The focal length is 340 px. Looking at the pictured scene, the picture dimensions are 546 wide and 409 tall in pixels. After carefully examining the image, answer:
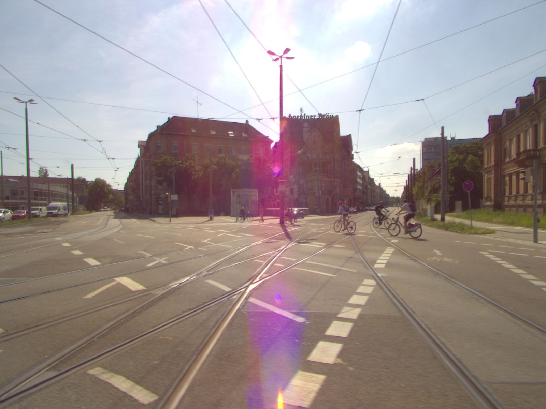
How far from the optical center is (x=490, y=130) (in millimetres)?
48371

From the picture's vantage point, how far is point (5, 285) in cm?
670

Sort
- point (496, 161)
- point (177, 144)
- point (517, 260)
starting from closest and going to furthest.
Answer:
point (517, 260)
point (496, 161)
point (177, 144)

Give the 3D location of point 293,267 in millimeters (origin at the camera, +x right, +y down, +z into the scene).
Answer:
(515, 1534, 8410)

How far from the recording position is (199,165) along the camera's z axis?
68.5 m

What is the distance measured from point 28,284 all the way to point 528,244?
17.7 metres

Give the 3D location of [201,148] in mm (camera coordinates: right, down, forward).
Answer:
(-14583, -11086, 68553)

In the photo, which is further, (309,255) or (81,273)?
(309,255)

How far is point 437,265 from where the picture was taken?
8712 millimetres

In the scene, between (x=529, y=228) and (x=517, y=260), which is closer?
(x=517, y=260)

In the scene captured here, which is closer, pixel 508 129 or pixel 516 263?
pixel 516 263

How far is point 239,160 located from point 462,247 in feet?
203

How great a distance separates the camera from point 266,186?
70060 millimetres

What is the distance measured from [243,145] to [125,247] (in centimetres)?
6136

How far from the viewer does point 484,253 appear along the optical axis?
11.5 metres

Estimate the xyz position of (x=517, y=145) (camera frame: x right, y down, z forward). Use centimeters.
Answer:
(2869, -669, 3933)

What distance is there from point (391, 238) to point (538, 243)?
590cm

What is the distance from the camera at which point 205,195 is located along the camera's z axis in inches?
2485

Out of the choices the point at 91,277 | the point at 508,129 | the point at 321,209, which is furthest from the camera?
the point at 321,209

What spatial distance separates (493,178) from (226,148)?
157 feet

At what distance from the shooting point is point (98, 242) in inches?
595

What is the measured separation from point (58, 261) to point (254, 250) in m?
5.91

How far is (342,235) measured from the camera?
17907 mm
